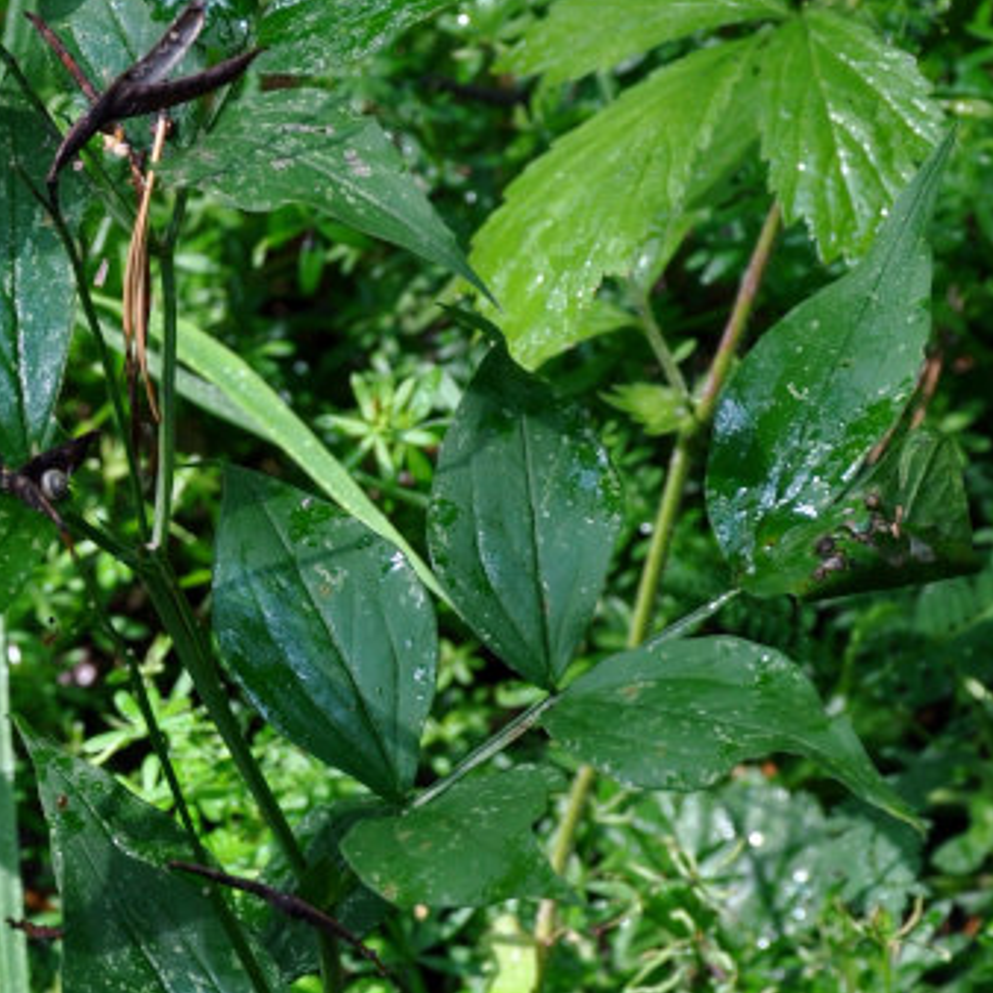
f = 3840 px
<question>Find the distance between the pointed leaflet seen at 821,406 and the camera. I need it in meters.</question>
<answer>Approximately 0.483 m</answer>
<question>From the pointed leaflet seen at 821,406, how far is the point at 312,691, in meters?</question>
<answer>Approximately 0.074 m</answer>
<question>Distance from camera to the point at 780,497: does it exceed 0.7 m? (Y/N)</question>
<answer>N</answer>
